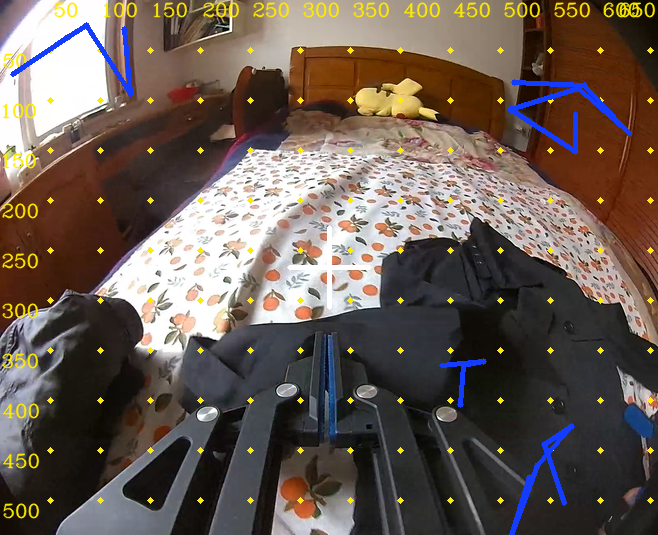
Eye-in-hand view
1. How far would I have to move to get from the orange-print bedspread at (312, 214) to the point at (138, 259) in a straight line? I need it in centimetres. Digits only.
35.4
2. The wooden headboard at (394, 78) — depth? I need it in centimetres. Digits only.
119.0
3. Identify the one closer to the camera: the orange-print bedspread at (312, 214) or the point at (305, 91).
orange-print bedspread at (312, 214)
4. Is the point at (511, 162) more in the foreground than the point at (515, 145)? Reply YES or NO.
YES.
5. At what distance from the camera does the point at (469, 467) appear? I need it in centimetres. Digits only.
4.4
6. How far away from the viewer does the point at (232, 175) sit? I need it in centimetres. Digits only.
68.8
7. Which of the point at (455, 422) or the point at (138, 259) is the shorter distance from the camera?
point at (455, 422)
